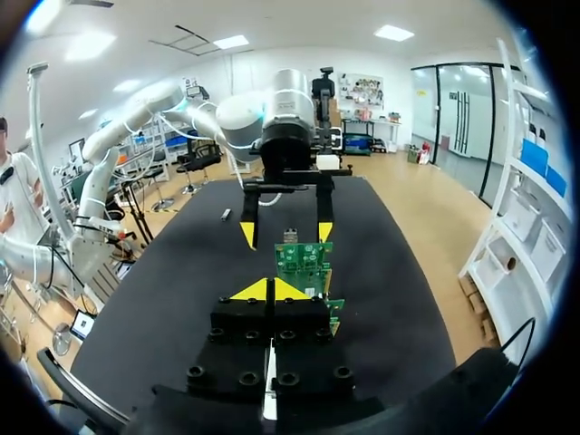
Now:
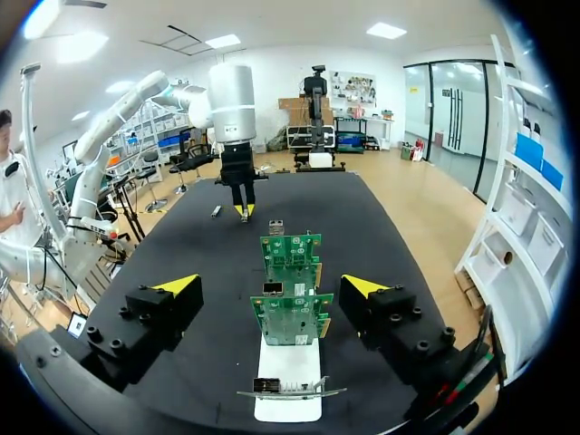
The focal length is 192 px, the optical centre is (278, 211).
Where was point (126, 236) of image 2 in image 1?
[132, 234]
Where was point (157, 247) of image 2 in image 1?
[167, 249]
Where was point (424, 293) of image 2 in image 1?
[428, 299]
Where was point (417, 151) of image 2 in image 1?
[423, 154]
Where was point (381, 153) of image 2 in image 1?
[388, 156]
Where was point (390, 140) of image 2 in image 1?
[396, 143]
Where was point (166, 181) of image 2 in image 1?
[173, 181]
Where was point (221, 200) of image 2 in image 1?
[231, 203]
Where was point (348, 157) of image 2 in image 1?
[355, 159]
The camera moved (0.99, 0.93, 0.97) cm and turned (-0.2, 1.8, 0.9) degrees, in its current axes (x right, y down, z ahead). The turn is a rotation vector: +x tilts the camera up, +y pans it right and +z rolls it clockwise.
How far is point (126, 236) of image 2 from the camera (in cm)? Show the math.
In image 1: (132, 234)
Lens distortion: too large to triangulate
Depth by eye ≈ 169.9 cm
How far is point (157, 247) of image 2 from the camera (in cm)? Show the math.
In image 1: (167, 249)
Lens distortion: too large to triangulate
Depth by eye ≈ 42.4 cm
